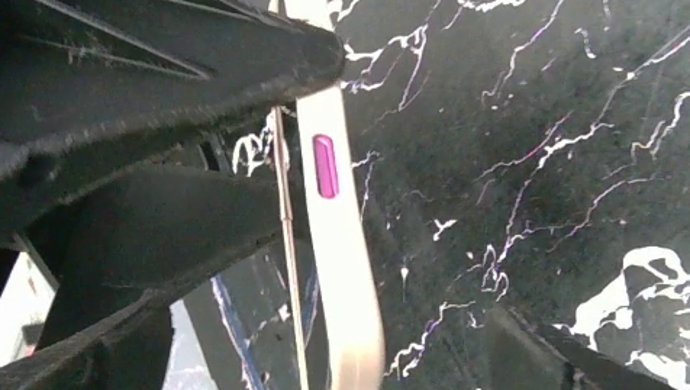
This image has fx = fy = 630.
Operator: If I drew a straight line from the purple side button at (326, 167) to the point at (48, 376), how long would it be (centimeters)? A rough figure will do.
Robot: 8 cm.
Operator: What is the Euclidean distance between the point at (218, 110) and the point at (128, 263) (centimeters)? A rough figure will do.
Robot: 9 cm.
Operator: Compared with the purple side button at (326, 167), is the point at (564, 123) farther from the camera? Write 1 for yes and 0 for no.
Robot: 1
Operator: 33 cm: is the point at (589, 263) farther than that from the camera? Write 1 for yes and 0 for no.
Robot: 0
